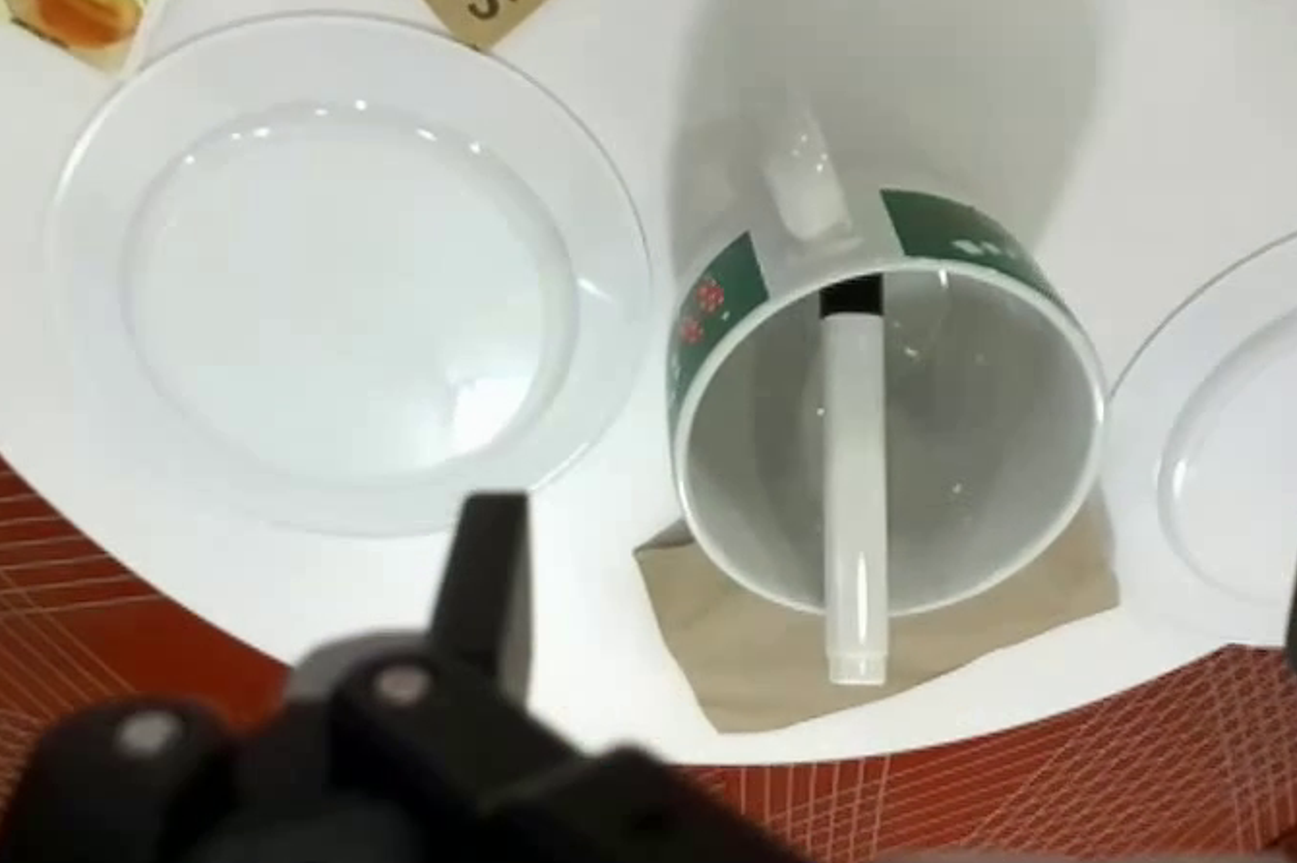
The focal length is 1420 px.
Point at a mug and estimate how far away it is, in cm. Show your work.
Location: (988, 355)
Edge pixels: (685, 289), (1068, 524)
Apparent size = √((1068 − 685)² + (524 − 289)²) = 449 px
Actual size ≈ 12.8 cm
Depth = focal length × actual size / apparent size = 1420 × 12.8 / 449 = 40.5 cm
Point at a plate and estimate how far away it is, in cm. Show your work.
Location: (351, 252)
Edge pixels: (55, 274), (649, 274)
Apparent size = 649 − 55 = 594 px
Actual size ≈ 18.1 cm
Depth = focal length × actual size / apparent size = 1420 × 18.1 / 594 = 43.3 cm
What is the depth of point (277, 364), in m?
0.451
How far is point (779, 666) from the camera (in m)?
0.534
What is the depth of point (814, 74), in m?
0.419
